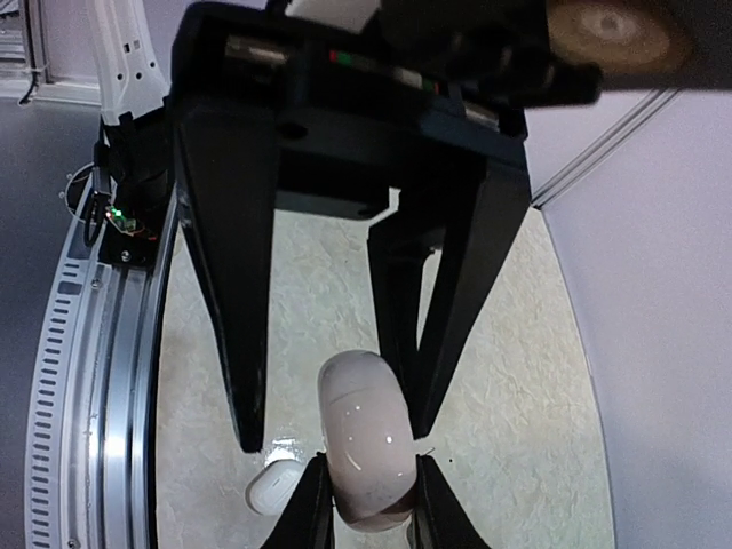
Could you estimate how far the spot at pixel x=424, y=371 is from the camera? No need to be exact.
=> 10 cm
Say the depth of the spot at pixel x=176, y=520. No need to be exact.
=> 29 cm
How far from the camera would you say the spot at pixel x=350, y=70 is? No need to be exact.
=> 8 cm
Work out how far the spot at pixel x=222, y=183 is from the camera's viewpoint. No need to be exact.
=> 7 cm
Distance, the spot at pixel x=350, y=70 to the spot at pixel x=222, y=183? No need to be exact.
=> 4 cm
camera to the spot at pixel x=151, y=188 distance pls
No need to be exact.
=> 37 cm
